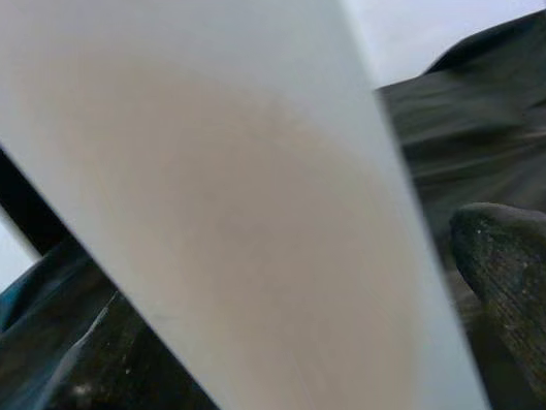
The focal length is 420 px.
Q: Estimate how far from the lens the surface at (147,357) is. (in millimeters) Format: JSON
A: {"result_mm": 67}
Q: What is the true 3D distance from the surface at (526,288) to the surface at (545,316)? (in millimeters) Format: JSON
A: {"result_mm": 5}
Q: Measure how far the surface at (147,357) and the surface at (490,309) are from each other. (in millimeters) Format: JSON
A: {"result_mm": 64}
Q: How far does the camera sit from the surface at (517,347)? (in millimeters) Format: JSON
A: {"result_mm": 73}
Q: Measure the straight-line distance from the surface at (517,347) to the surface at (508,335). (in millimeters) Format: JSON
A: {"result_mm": 3}
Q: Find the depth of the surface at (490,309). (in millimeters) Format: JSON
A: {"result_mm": 81}
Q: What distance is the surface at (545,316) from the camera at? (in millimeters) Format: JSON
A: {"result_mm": 65}
